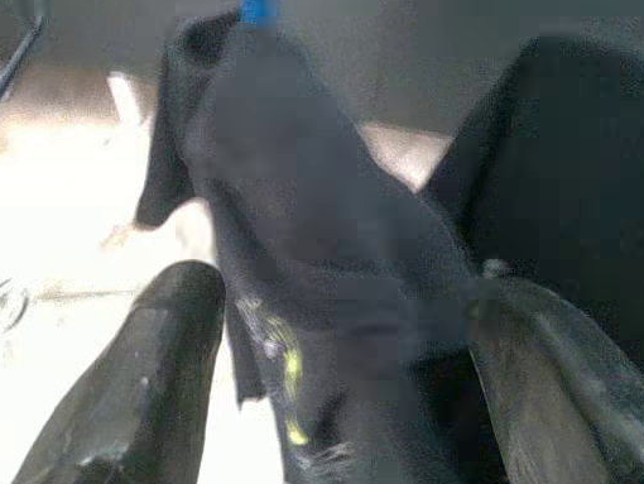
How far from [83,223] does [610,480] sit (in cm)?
114.2

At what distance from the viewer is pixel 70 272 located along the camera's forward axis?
991mm

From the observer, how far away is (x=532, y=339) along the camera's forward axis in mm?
77

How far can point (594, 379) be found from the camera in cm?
6.6

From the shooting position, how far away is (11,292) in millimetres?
695

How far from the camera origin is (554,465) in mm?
70

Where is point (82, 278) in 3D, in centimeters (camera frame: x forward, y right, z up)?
(98.2, -46.6, -7.2)

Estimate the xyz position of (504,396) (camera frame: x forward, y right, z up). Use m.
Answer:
(0.086, 0.030, -0.025)

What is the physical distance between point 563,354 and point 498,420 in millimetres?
24

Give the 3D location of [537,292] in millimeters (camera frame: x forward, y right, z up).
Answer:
(87, 35, -8)

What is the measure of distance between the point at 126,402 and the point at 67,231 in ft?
3.655

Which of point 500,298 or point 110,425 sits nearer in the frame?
point 110,425

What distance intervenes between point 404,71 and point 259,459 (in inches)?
26.17

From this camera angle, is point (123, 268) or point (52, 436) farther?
point (123, 268)

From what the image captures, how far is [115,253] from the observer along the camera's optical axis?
102.2cm

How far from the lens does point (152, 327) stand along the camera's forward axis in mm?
70

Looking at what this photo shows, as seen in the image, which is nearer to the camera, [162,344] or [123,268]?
[162,344]

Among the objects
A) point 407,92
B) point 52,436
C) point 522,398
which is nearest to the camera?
point 52,436

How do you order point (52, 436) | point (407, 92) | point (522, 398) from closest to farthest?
point (52, 436), point (522, 398), point (407, 92)

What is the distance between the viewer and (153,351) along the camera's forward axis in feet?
0.218

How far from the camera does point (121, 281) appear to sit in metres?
0.983

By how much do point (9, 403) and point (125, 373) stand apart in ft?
3.131

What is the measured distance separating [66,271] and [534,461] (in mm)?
1063
